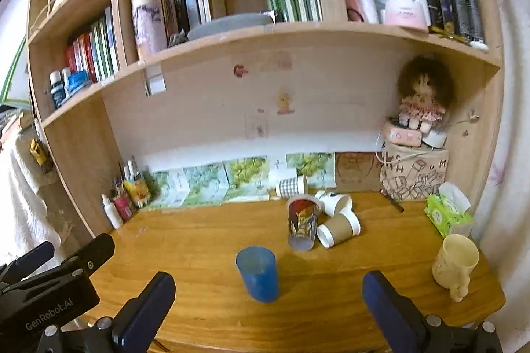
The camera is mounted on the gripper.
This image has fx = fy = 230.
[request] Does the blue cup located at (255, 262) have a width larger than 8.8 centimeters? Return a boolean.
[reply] false
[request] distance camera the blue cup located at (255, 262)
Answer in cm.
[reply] 36.4 centimeters
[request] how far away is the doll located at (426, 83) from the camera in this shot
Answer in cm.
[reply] 42.6 centimeters
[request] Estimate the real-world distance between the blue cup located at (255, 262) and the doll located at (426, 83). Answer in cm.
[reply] 60.9 centimeters
